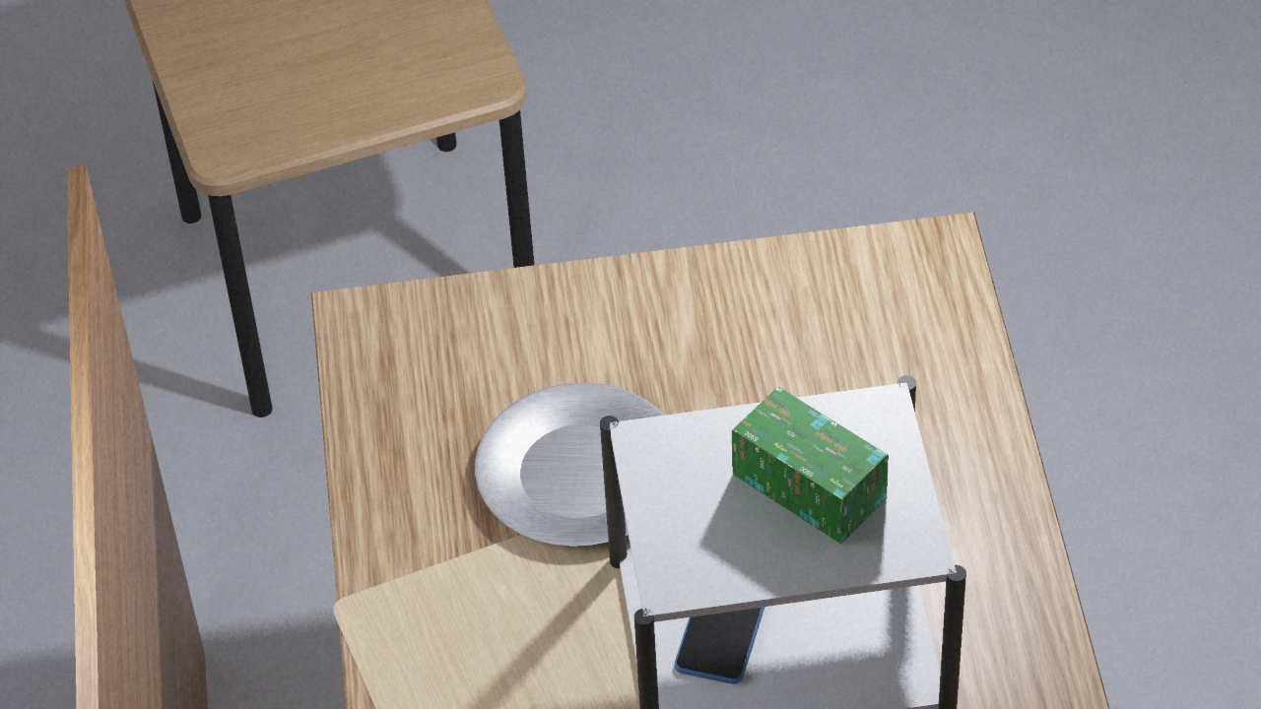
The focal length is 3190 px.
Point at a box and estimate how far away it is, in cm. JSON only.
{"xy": [810, 464], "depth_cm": 296.3}
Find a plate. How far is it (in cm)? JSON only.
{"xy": [554, 461], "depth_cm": 334.7}
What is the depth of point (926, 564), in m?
2.968
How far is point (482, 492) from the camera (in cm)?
330.6
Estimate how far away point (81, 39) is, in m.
4.760
